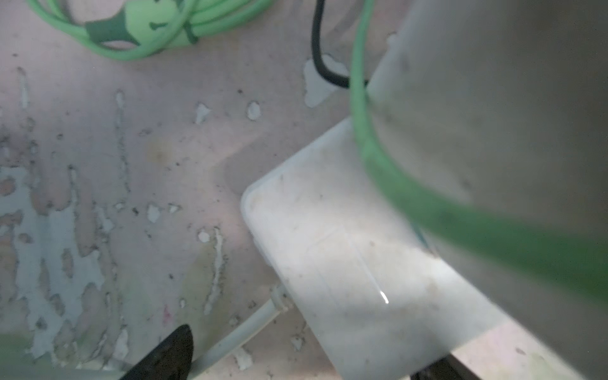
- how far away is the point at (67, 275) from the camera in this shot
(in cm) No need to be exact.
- Depth: 10 centimeters.
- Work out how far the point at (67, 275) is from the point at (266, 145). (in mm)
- It comes to 114 millimeters.
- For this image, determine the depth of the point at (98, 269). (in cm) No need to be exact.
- That's 10 centimeters.
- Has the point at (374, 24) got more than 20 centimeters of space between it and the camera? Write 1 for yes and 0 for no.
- 0
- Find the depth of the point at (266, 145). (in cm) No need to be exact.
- About 9 centimeters.
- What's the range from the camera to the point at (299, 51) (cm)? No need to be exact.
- 9 centimeters or so.
